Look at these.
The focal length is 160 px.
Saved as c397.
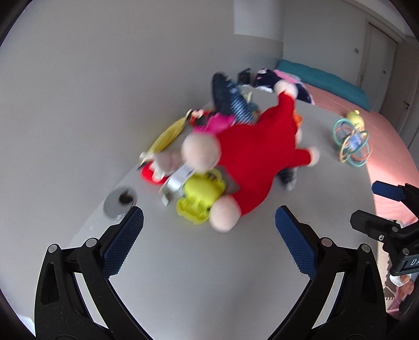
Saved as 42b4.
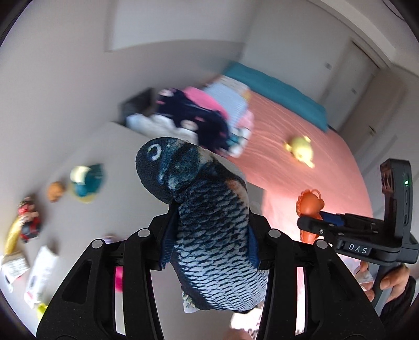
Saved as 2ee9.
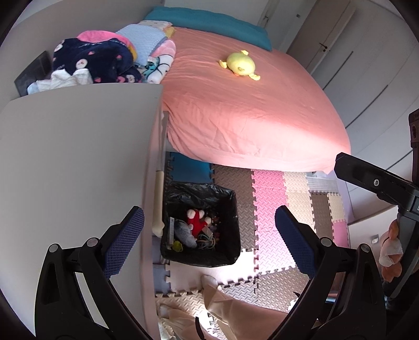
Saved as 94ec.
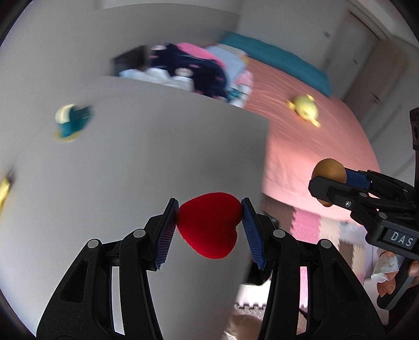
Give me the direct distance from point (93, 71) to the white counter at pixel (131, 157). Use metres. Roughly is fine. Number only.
0.35

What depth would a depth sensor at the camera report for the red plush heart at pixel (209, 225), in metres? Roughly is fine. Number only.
0.10

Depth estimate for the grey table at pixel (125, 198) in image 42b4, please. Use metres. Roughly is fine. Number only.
0.30

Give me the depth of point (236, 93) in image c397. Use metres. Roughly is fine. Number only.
0.24

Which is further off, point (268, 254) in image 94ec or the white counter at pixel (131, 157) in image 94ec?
white counter at pixel (131, 157) in image 94ec

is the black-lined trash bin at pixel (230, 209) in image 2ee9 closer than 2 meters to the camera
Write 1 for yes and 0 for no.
1

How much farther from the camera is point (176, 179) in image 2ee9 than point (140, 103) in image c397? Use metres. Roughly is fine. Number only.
0.72

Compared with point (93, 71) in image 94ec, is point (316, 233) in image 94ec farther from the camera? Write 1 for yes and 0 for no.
1

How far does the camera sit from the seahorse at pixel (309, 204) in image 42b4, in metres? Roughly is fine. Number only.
0.18

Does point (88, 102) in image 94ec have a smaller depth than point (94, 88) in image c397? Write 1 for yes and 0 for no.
0

